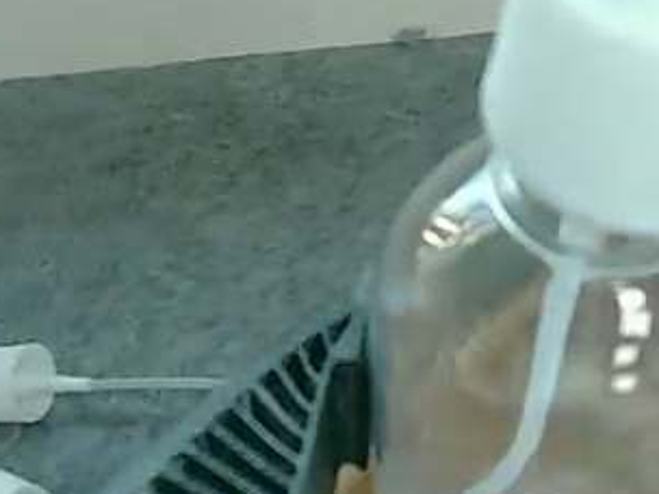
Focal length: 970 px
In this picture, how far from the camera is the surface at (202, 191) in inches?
14.9
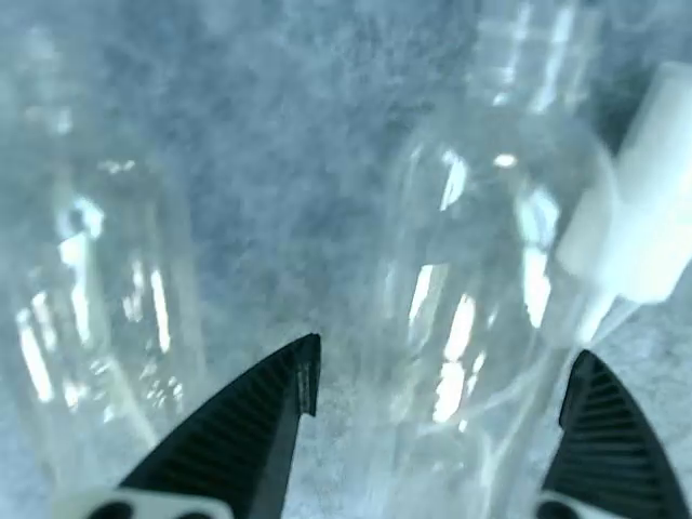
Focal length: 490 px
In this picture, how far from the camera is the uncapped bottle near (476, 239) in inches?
4.9
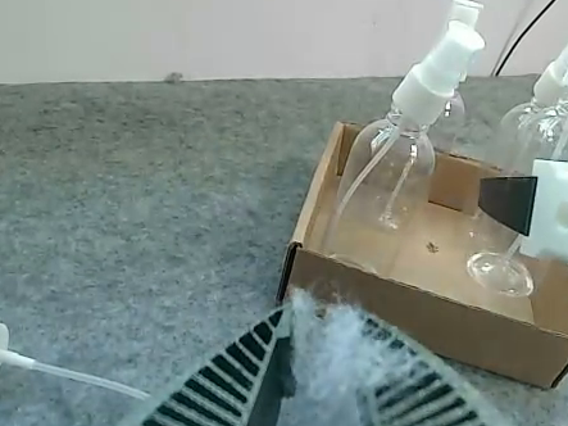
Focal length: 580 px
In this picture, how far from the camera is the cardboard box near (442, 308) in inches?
10.8
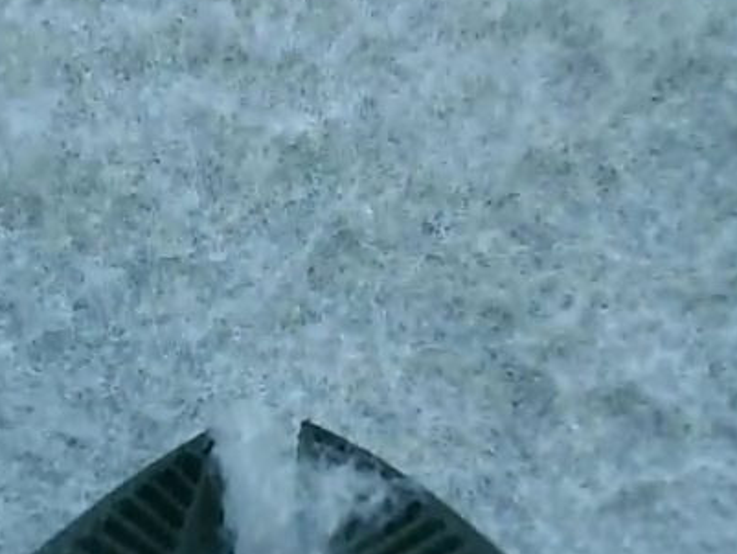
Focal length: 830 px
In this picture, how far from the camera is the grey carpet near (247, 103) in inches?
5.6
